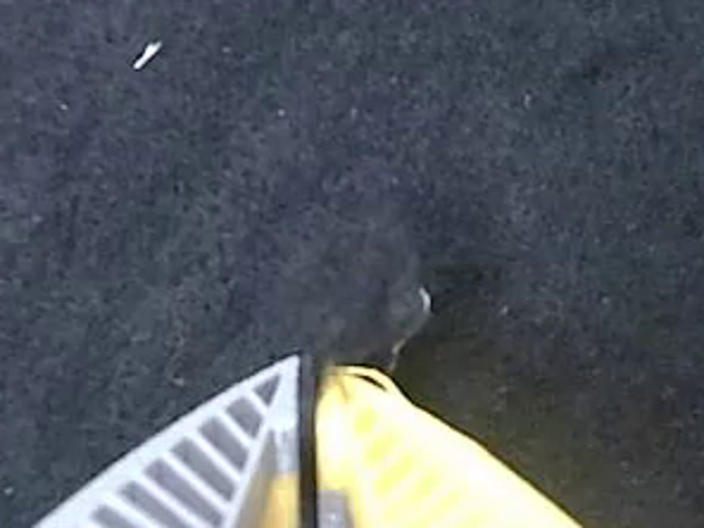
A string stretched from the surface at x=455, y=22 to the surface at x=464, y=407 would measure 5 cm.
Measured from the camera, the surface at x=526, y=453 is 14 cm away.
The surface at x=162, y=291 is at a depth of 14 cm.
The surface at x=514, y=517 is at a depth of 10 cm.
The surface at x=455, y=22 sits 14 cm from the camera.
